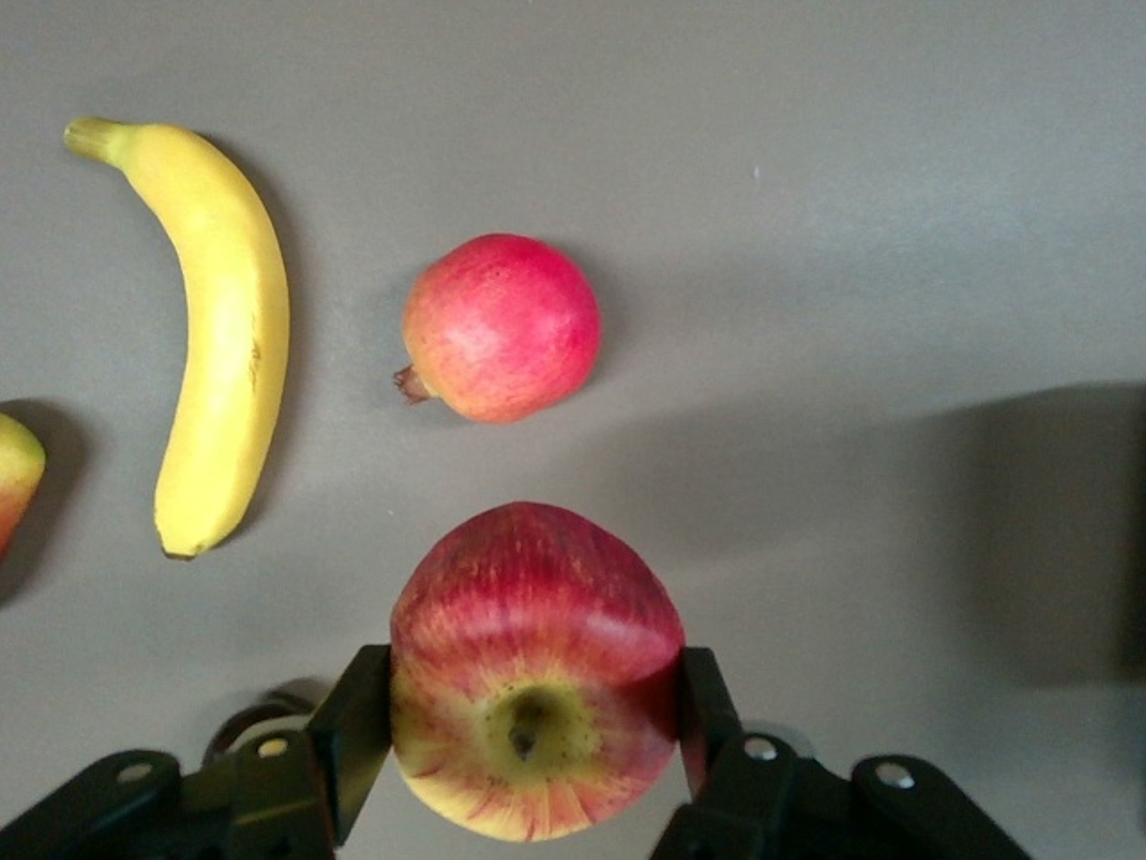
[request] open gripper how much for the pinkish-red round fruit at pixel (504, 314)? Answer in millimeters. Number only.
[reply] 75
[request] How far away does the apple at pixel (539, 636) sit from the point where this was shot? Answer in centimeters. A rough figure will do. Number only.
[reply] 14
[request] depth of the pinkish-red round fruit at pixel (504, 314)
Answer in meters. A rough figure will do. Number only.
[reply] 0.25
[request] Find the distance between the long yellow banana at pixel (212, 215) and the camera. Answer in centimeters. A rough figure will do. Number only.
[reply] 28
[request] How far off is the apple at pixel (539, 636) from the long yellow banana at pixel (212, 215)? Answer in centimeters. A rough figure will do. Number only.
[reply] 23
